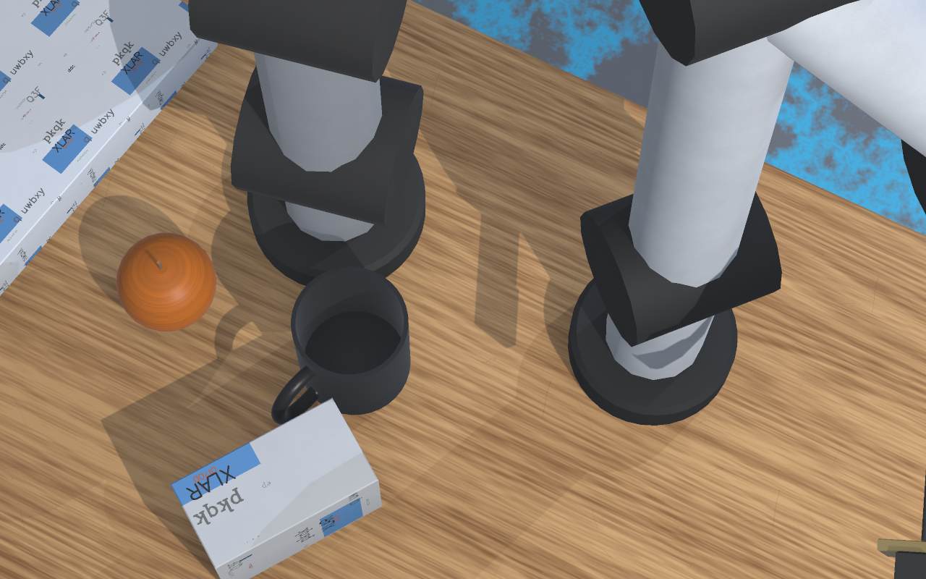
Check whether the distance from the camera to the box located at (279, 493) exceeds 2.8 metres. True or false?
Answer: False.
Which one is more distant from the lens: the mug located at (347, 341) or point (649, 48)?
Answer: Point (649, 48).
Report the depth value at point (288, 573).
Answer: 1.41 metres.
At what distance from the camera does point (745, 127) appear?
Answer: 1.04 metres.
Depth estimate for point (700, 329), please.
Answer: 1.34 metres.
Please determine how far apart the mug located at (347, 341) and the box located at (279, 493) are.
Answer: 0.15 metres.
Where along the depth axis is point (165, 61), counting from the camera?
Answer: 1.48 metres.
